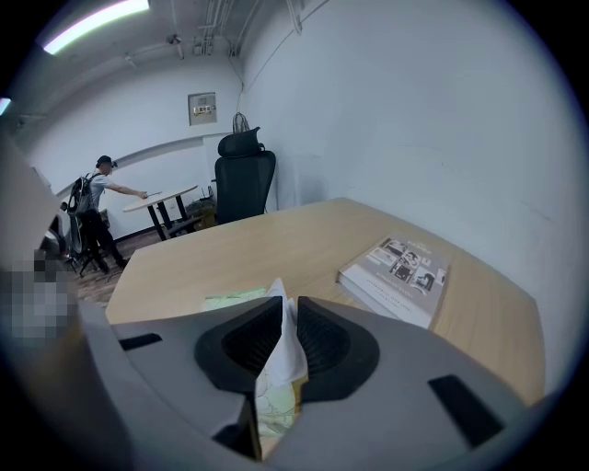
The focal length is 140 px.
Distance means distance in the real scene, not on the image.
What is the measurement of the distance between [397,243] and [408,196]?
0.314 meters

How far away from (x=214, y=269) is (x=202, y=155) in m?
2.670

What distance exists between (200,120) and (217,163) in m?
1.912

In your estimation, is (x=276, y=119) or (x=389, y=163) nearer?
(x=389, y=163)

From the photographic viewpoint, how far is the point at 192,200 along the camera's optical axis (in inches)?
88.97

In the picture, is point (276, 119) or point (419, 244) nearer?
point (419, 244)

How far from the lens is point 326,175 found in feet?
2.806

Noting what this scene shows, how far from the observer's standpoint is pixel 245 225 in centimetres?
48.3

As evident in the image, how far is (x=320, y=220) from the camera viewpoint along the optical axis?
50.3 cm

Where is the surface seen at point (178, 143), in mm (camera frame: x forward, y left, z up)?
(1723, 1946, 1488)

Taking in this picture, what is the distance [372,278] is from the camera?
221 millimetres

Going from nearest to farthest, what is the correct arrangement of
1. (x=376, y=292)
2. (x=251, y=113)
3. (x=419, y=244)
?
1. (x=376, y=292)
2. (x=419, y=244)
3. (x=251, y=113)

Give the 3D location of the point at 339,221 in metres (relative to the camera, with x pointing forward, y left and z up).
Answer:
(0.495, -0.171, 0.034)

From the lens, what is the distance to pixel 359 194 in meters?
0.684

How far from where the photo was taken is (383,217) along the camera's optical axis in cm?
51.5

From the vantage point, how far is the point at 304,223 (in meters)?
0.487

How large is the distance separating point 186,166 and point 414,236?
119.12 inches
